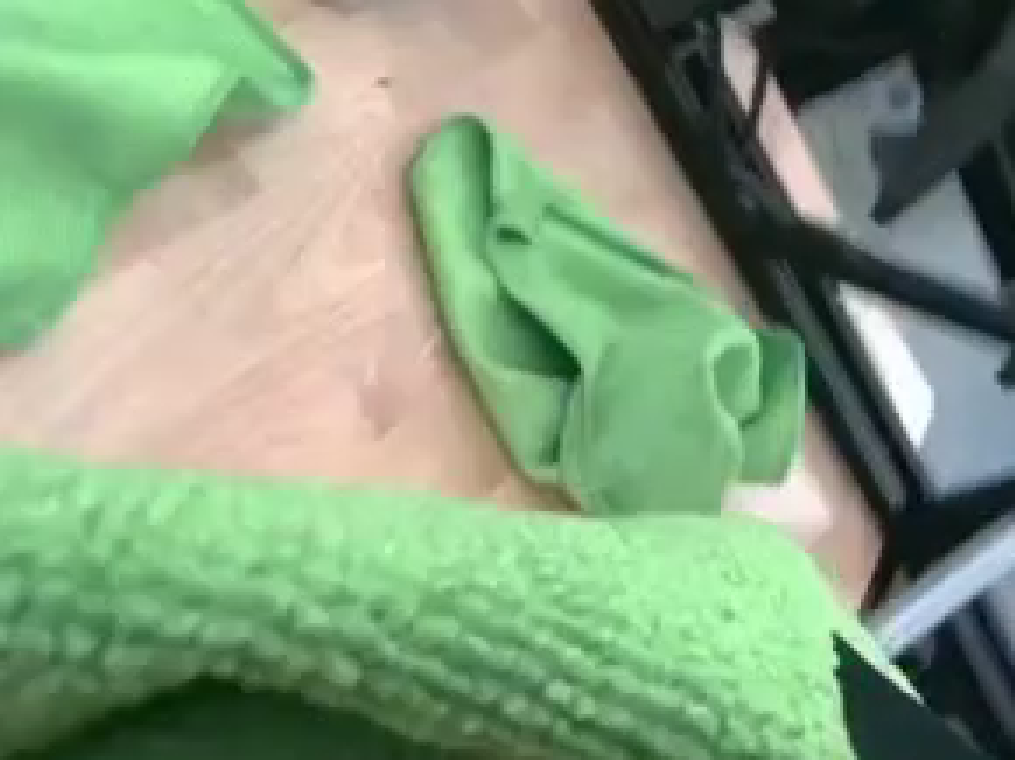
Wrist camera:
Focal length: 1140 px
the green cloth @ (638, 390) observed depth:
471 mm
